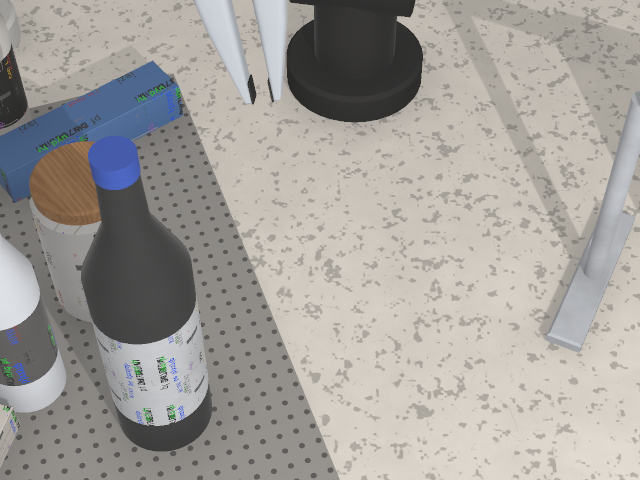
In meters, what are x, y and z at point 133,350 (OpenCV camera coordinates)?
(-0.130, 0.077, 0.807)

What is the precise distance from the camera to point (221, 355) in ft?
3.198

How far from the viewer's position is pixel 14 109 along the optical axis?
42.69 inches

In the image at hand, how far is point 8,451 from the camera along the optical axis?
0.918m

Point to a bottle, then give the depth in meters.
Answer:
(144, 309), 0.773 meters

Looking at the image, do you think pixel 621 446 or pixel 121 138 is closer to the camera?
pixel 121 138

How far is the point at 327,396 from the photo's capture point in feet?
3.121

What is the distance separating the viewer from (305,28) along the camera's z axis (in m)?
1.190

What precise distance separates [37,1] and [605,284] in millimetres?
688

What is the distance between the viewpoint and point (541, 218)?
1.072 meters

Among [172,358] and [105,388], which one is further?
[105,388]

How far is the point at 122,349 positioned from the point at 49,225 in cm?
14.7

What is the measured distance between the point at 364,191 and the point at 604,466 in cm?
34.2

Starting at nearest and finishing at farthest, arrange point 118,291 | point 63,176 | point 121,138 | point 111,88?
point 121,138, point 118,291, point 63,176, point 111,88

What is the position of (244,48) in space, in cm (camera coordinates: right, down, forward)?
(-8.0, -20.2, 122.3)

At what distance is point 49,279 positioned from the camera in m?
1.027

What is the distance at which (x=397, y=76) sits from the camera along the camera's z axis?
3.752ft

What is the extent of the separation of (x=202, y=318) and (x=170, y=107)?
245mm
